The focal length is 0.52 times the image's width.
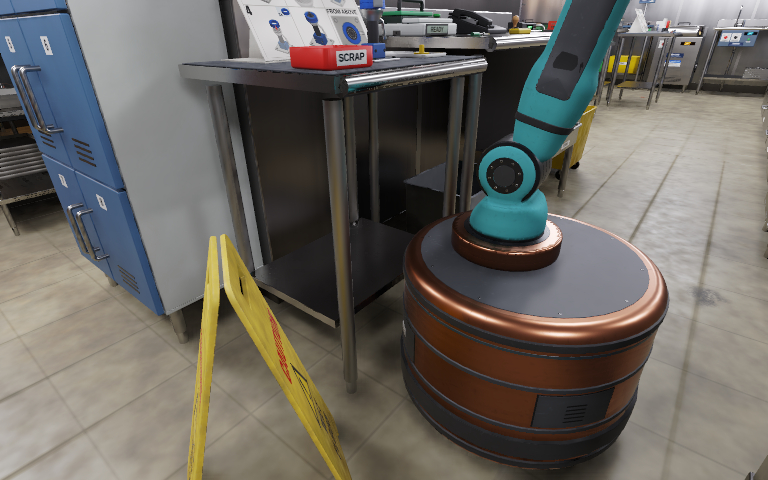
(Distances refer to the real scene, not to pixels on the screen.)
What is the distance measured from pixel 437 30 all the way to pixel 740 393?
1.430 meters

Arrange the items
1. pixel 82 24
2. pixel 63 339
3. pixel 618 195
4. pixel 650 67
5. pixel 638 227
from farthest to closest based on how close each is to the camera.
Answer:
1. pixel 650 67
2. pixel 618 195
3. pixel 638 227
4. pixel 63 339
5. pixel 82 24

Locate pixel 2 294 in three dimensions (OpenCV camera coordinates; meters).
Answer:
(-1.523, 0.218, 1.630)

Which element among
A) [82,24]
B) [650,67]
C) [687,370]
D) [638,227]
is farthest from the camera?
[650,67]

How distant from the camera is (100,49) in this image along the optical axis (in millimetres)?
938

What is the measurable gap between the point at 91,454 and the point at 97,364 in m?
0.354

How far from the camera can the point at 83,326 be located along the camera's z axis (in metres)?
1.446

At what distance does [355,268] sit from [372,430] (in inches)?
18.56

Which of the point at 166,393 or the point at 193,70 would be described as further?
the point at 166,393

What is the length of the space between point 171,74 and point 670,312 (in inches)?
70.34

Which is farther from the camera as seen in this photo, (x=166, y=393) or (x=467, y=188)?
(x=467, y=188)

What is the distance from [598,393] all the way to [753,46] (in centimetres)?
787.1

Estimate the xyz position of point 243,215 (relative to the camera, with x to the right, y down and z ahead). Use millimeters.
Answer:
(-416, -73, 1209)

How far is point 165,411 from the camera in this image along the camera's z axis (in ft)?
3.666

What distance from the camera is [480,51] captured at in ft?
6.602

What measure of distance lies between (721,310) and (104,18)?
6.846ft

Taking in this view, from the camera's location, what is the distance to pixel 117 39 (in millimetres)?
958

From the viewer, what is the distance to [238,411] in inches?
43.88

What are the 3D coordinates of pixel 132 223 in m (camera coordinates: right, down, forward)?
(-0.678, -0.045, 1.101)

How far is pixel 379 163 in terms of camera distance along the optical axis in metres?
1.799

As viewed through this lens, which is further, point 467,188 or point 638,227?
point 638,227

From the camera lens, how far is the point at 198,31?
1.094 metres

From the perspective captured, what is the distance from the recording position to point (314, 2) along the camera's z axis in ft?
3.710
